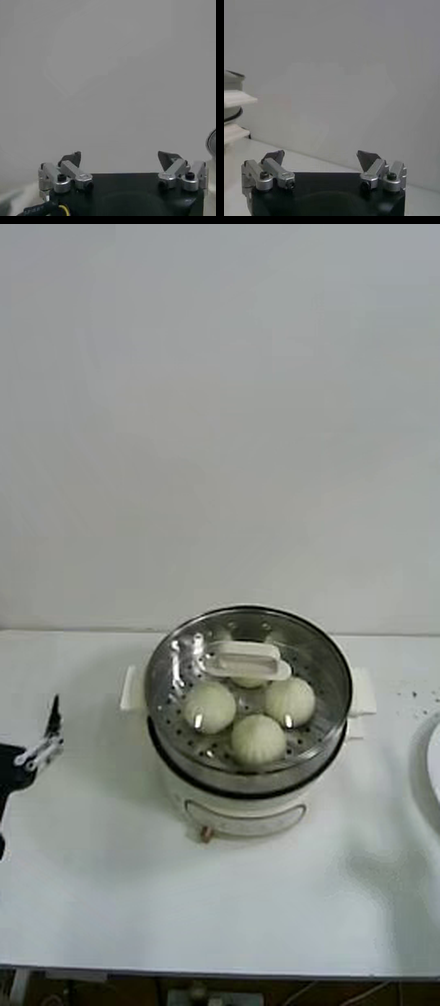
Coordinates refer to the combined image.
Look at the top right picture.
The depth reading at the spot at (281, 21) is 22.2 inches.
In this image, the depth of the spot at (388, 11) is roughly 19.6 inches.
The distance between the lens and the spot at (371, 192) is 5.8 inches.
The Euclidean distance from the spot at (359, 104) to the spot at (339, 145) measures 5.3 inches.
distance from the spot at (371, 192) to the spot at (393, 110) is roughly 15.9 inches
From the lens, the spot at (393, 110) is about 20.7 inches away.
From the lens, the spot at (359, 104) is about 21.3 inches away.
